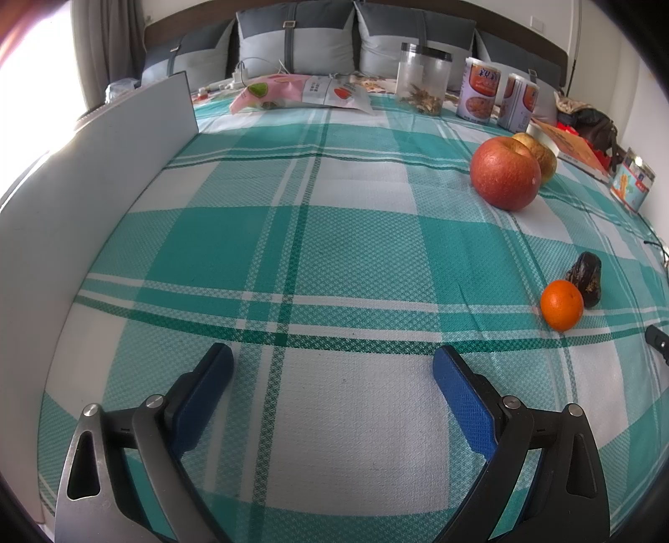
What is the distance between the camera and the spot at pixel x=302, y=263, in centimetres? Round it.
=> Somewhere near 15 cm.
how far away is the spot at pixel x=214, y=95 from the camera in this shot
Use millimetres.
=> Roughly 771 mm.
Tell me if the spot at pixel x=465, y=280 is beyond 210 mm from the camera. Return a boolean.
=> false
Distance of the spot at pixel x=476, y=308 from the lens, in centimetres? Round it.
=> Close to 13 cm.
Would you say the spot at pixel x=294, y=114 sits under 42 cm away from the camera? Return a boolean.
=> true
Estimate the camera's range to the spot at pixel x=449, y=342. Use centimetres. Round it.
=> Somewhere near 12 cm.
